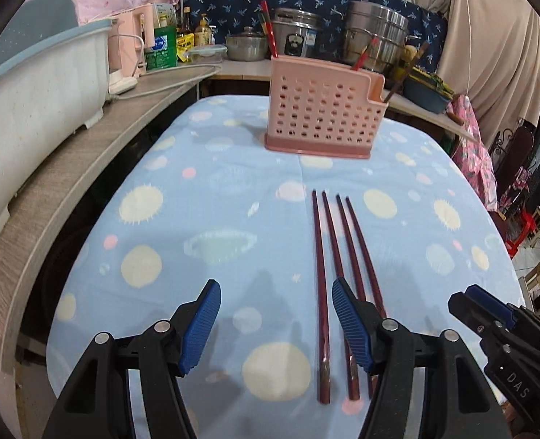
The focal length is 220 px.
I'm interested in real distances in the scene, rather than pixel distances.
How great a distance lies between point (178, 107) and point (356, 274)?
1.833ft

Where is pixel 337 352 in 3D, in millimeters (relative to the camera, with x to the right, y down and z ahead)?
(56, 111, 157)

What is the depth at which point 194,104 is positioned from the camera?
1.545 ft

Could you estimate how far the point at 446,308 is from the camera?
180 millimetres

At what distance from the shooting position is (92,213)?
0.463 metres

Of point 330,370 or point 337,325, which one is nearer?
point 330,370

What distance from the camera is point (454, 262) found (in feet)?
0.723

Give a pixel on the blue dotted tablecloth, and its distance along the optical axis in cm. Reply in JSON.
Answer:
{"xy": [187, 212], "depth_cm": 24.6}

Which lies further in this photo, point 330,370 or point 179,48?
point 179,48

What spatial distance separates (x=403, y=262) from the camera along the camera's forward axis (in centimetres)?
22.0

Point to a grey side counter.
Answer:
[74,161]

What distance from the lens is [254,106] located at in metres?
0.470

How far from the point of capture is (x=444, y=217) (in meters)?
0.275

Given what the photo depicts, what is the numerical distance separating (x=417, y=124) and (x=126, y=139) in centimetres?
95.9

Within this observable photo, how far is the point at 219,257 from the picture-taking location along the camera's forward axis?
21.2cm

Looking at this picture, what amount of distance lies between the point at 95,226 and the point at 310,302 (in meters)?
0.270

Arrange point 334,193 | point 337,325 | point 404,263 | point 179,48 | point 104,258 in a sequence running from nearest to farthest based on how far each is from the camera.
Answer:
1. point 337,325
2. point 104,258
3. point 404,263
4. point 334,193
5. point 179,48

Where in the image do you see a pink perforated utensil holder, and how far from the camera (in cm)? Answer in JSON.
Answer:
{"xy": [321, 114], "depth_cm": 29.2}

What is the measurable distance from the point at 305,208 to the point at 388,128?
396 millimetres

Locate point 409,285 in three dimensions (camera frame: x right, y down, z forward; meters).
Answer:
(0.151, 0.071, 0.201)
